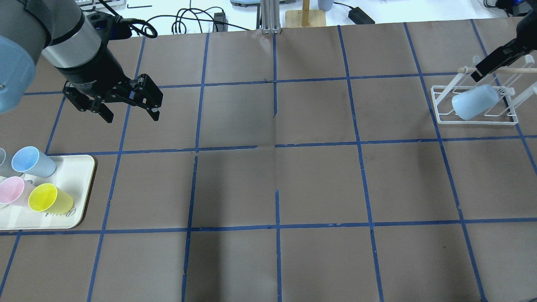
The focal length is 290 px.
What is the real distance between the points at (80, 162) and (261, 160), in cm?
55.8
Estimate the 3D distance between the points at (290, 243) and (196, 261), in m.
0.249
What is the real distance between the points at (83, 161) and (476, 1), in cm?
156.4
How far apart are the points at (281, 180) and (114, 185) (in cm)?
49.0
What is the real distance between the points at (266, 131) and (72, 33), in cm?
59.6
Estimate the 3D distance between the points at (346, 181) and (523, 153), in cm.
51.1
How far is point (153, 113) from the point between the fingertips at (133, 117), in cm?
5.3
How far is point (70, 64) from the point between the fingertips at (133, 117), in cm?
17.9
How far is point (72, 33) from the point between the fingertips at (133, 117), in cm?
21.6
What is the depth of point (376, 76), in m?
0.963
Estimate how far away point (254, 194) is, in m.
0.826
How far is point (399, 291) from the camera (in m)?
0.708
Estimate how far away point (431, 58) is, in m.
0.983
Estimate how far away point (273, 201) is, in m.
0.812
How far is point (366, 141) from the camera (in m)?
0.871
